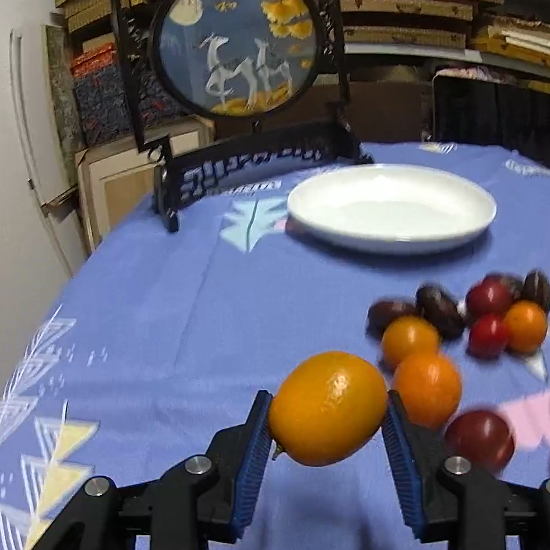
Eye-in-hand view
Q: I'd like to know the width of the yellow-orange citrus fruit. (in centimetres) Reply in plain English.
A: From the image, the width of the yellow-orange citrus fruit is estimated at 3.9 centimeters.
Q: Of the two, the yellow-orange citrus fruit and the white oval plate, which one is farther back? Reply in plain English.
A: Depth comparison of the yellow-orange citrus fruit and the white oval plate: the farther is the white oval plate.
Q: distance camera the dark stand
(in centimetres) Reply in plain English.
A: The dark stand is at a depth of 43.7 centimeters.
